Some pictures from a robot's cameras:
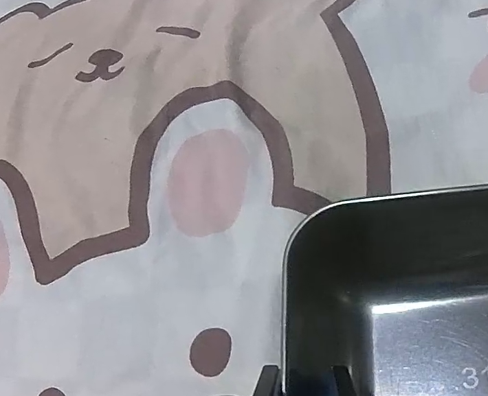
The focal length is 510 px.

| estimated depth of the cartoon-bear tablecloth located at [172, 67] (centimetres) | 31 |
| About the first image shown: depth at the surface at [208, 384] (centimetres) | 20 |
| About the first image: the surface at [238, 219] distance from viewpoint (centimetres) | 24 |
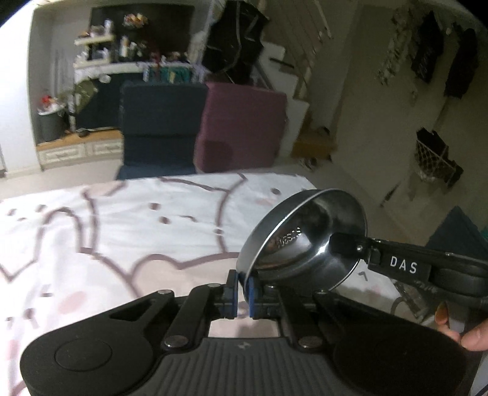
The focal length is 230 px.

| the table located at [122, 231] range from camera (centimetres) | 35 |
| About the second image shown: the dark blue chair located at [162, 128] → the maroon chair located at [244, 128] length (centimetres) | 102 |
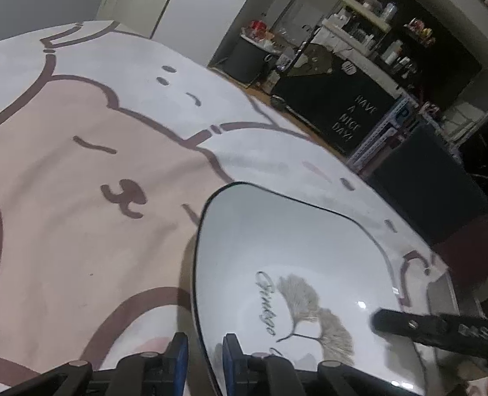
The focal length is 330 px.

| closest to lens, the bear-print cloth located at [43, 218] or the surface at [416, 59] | bear-print cloth located at [43, 218] |
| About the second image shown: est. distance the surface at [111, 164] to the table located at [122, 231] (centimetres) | 171 |
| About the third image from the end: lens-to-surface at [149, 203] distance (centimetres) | 26 |
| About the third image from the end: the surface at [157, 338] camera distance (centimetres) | 22 |
